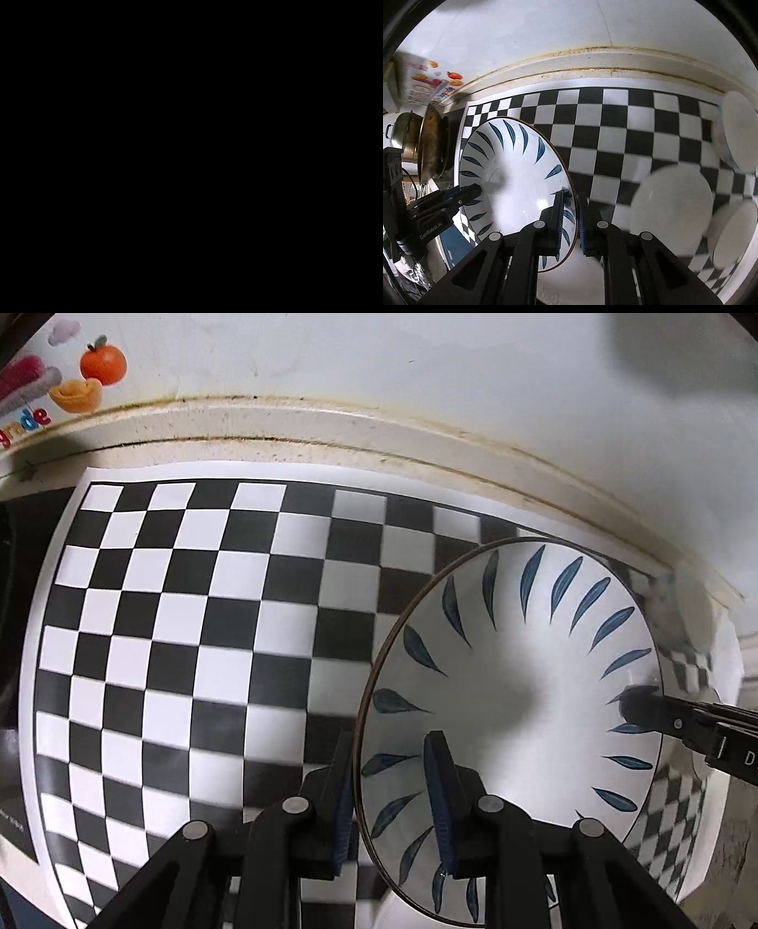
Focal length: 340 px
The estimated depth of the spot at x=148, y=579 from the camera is 218 mm.
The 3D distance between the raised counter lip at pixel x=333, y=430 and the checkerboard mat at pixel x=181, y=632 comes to 221 mm.
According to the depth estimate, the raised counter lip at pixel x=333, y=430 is 278 mm from the camera.
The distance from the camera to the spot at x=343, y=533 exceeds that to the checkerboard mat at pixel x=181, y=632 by 43 mm.
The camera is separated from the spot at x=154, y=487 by 237 mm.
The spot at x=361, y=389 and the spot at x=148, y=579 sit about 240 mm from each other.
